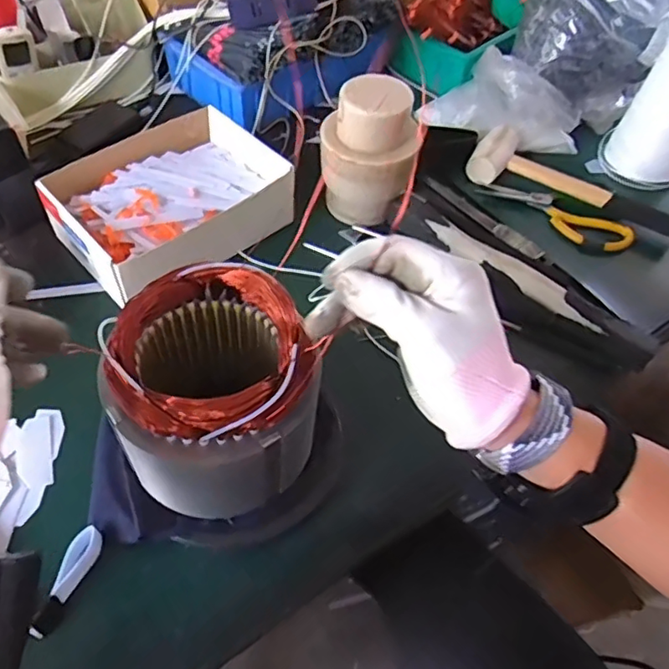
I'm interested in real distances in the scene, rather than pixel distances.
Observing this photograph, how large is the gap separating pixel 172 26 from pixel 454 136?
17.01 inches

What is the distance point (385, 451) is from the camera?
54.0cm

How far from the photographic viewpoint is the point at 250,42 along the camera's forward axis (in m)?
0.763

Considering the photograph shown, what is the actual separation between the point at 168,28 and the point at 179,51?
0.156ft

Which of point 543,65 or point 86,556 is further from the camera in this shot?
point 543,65

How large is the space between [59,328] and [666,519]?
0.382m

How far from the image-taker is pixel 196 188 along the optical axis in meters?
0.662

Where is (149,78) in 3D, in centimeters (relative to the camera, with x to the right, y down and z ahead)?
(-28.0, -38.4, 83.9)

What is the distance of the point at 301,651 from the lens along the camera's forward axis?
108.1 centimetres

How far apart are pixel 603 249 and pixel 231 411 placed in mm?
551

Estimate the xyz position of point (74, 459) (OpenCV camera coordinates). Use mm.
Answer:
(-240, 115, 501)

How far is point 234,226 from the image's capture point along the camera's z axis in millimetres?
645

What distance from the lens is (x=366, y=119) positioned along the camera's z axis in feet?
1.977

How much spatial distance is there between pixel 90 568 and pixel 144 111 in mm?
664

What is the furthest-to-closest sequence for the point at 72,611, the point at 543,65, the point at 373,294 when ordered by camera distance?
1. the point at 543,65
2. the point at 72,611
3. the point at 373,294

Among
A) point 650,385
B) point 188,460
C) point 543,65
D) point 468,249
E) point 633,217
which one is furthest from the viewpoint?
point 650,385

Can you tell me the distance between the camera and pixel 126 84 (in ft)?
2.728

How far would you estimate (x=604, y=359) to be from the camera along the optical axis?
2.026 ft

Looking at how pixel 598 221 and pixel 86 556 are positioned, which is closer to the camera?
pixel 86 556

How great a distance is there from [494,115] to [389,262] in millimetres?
608

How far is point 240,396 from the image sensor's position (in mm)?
354

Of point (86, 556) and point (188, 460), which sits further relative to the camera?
point (86, 556)

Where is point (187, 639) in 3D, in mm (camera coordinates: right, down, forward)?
(-113, 234, 423)
